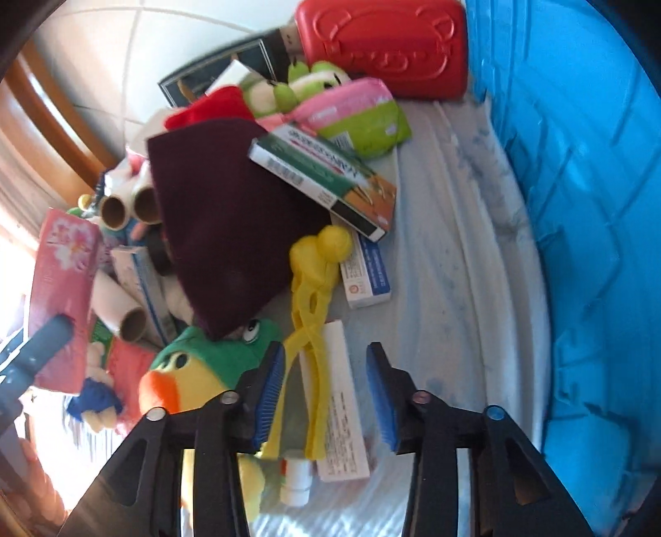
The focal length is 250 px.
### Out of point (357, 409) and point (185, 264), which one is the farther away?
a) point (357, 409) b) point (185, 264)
a)

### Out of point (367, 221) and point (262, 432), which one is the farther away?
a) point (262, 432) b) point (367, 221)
b)

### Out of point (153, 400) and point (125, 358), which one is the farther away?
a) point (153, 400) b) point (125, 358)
b)

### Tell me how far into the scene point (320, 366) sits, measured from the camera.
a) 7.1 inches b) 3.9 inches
a)

